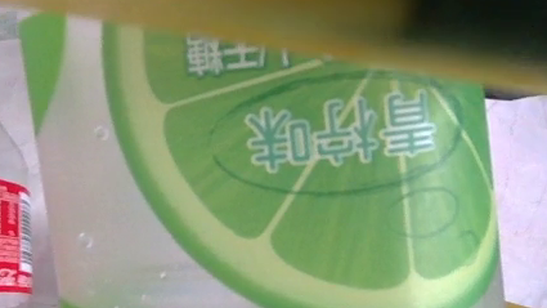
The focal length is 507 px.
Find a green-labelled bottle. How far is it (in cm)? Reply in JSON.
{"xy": [291, 209], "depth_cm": 5.3}
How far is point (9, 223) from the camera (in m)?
0.202
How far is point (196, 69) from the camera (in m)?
0.054
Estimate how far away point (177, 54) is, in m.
0.053
